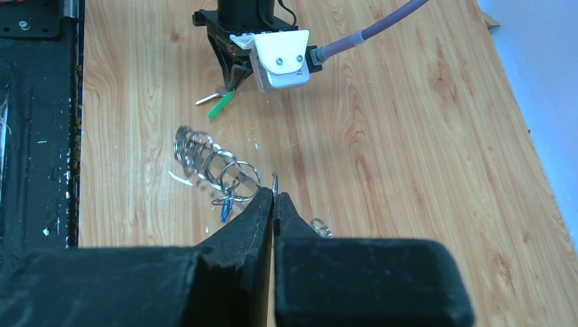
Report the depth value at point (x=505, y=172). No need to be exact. 48 cm
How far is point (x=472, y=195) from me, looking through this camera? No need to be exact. 46 cm
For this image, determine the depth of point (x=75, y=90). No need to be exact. 37 cm
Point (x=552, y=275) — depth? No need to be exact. 45 cm
